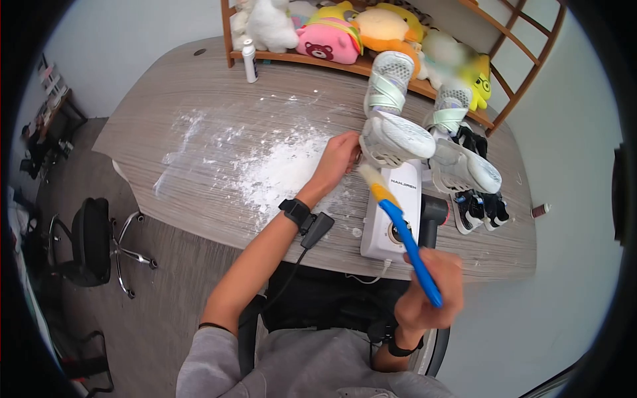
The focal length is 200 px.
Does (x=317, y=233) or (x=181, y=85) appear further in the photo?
(x=181, y=85)

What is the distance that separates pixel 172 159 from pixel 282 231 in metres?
0.355

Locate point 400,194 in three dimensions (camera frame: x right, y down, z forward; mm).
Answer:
(149, -3, 353)

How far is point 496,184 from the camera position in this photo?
0.611 feet

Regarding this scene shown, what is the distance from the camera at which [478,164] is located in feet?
0.653

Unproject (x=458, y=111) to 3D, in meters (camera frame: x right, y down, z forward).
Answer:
(0.274, -0.165, 0.308)

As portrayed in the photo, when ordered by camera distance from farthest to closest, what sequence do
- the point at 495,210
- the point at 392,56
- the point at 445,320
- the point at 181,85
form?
1. the point at 181,85
2. the point at 495,210
3. the point at 392,56
4. the point at 445,320

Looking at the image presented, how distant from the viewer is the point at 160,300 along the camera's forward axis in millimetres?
865

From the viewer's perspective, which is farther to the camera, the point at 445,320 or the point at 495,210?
the point at 495,210

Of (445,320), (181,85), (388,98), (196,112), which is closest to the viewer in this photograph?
(445,320)

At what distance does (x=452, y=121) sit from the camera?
32.0 centimetres

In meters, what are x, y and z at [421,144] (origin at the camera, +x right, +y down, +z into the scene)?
(0.104, -0.052, 0.184)

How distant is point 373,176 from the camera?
22.8 cm

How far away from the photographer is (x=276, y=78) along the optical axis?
1.762ft

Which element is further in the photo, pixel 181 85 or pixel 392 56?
pixel 181 85

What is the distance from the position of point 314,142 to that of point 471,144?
0.458 meters

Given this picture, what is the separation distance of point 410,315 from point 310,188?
0.253 metres

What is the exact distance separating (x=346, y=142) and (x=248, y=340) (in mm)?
490

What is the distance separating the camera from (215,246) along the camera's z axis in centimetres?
106.1

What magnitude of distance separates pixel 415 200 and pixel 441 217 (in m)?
0.085

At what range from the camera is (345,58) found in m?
0.471

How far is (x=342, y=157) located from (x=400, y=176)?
0.120 meters

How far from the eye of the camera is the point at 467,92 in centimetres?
27.2
